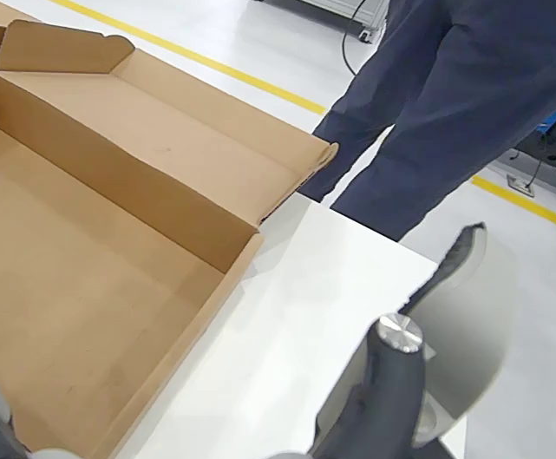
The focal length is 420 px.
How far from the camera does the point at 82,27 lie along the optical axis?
1782 millimetres

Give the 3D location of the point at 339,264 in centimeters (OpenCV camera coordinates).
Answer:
(5.8, 3.4, 43.8)

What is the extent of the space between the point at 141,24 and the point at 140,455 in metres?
2.162

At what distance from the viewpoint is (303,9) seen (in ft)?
8.818

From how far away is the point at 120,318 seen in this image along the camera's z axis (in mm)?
318

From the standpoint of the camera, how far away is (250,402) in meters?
0.315

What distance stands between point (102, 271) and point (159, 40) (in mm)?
1880

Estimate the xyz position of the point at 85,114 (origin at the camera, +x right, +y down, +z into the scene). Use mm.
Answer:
(-187, -113, 372)

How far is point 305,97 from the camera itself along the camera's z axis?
1.917 meters

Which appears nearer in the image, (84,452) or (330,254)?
(84,452)

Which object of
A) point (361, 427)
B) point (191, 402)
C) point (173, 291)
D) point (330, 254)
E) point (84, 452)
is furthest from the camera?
point (330, 254)

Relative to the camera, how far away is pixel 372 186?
781 mm

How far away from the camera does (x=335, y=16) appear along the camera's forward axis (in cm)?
273.9

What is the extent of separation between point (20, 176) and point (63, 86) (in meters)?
0.114

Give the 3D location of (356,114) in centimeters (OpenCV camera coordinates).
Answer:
(15.5, -23.7, 88.7)

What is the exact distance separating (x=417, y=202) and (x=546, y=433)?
725mm

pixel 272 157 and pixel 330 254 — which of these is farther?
pixel 272 157

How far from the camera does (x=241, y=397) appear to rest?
12.37 inches

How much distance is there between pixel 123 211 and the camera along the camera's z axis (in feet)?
1.268

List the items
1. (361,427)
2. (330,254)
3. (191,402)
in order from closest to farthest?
1. (361,427)
2. (191,402)
3. (330,254)

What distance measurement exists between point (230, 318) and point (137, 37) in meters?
1.900

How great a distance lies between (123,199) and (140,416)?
0.717 ft
